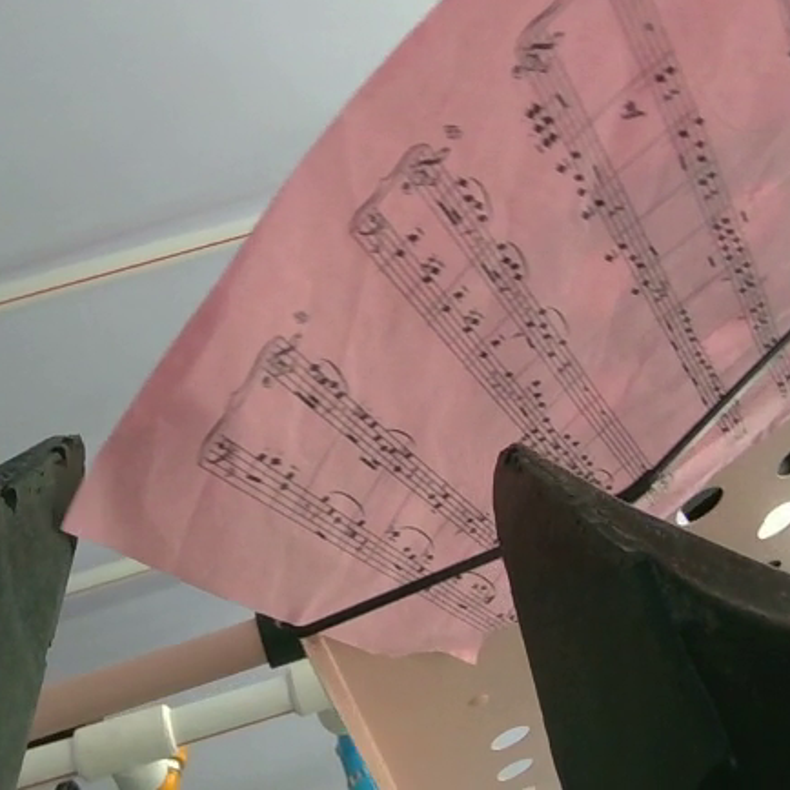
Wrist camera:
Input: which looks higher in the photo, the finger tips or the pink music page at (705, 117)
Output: the pink music page at (705, 117)
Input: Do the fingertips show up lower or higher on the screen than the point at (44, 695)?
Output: higher
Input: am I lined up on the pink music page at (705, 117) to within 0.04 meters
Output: no
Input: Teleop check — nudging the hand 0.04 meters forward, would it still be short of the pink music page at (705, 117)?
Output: yes
